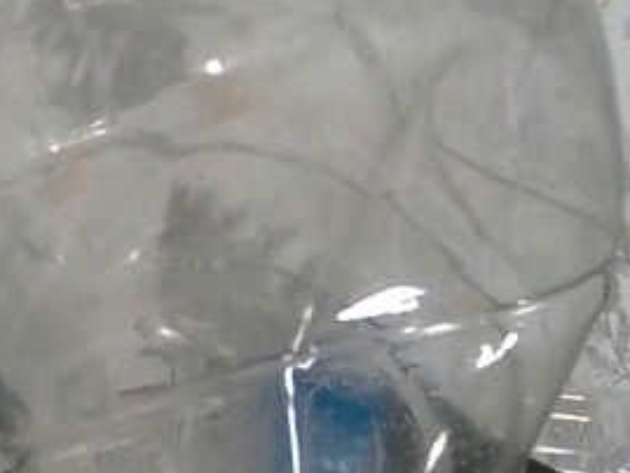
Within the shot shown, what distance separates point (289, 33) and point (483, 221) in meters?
0.09

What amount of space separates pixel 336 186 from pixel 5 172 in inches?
4.82

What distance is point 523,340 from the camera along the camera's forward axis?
0.32 metres

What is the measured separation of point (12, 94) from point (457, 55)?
16.1 centimetres

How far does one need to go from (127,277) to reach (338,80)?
0.339ft

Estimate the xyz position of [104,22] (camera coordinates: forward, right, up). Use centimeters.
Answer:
(33.4, -7.8, 7.9)

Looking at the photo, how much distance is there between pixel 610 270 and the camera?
314mm

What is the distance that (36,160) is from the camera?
0.33m

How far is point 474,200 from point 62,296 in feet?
0.49

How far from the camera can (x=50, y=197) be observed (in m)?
0.33

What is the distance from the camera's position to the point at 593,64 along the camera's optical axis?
0.31m

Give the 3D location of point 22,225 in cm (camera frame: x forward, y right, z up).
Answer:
(33.3, -10.9, 0.4)

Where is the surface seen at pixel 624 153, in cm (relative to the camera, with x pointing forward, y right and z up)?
(31.0, 9.8, 2.6)

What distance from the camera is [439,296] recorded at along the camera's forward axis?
12.77 inches

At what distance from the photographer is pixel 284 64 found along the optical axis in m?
0.33

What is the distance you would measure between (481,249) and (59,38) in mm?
170

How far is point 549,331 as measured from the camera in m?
0.32

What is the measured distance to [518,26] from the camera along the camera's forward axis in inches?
12.36
